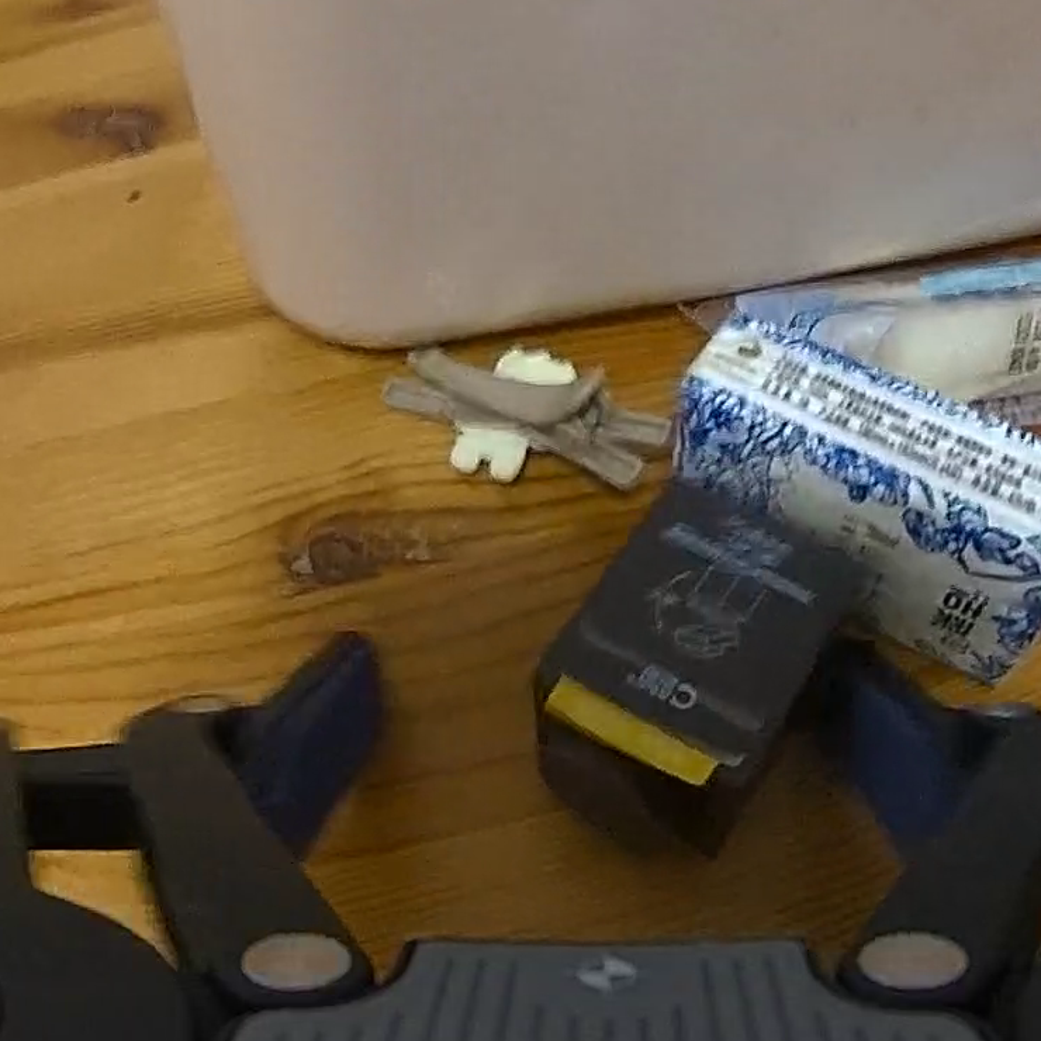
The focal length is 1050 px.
If the camera were level and pointing due south, would the small black box at (691, 670) be toward the east or west?
West
Would a gripper nudging the wrapped snack bar straight to the image's closest side edge push it left or right?
Right
